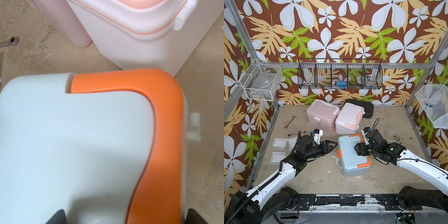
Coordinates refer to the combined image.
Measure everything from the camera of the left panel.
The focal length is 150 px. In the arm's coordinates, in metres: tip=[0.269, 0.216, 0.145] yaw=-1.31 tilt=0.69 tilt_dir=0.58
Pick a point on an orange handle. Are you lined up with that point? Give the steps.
Orange handle: at (158, 148)
Where the gripper would land if it went straight down: (125, 218)
Gap right in the picture ≈ 0.022 m
Gap up in the picture ≈ 0.039 m
Picture right, in the arm's axes = (cos(yaw), sin(yaw)) = (cos(-1.31), sin(-1.31)) = (0.258, -0.966)
Picture up, in the arm's axes = (-sin(yaw), cos(yaw)) = (0.966, 0.258)
Move = gap right × picture right + gap up × picture up = 0.022 × (0.258, -0.966) + 0.039 × (0.966, 0.258) = (0.043, -0.011) m
New position = tip + move = (0.269, 0.216) + (0.043, -0.011) = (0.312, 0.205) m
Distance to move = √(0.043² + (-0.011)²) = 0.044 m
Lined up (within 0.02 m)? 0.044 ≥ 0.02, so no
